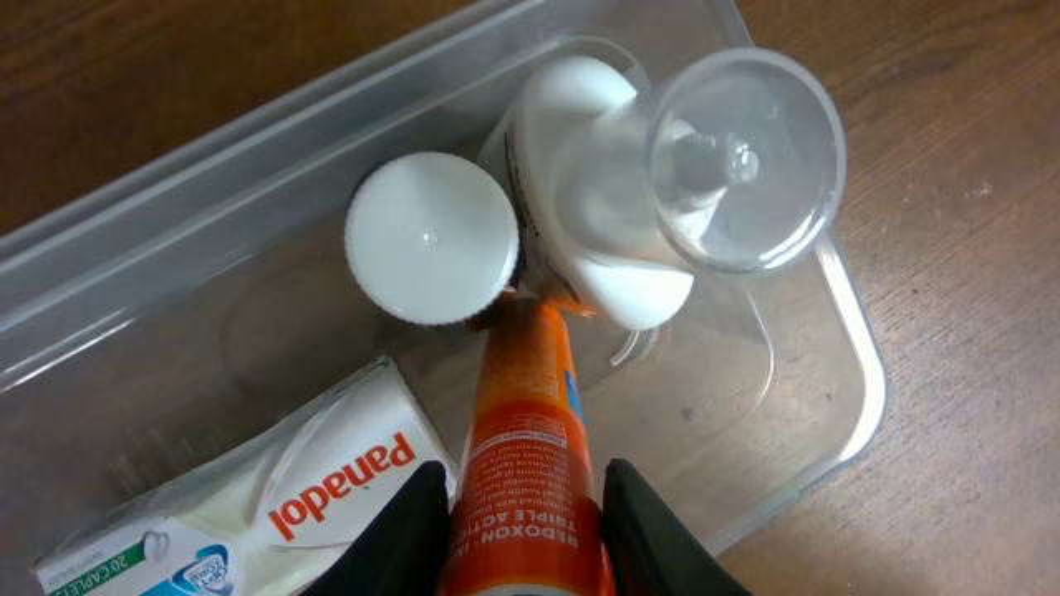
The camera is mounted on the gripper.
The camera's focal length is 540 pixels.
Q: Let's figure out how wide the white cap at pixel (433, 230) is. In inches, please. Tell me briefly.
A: About 1.2 inches across.
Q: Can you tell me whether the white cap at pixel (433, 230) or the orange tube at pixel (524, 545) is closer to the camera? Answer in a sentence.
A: I'd say the orange tube.
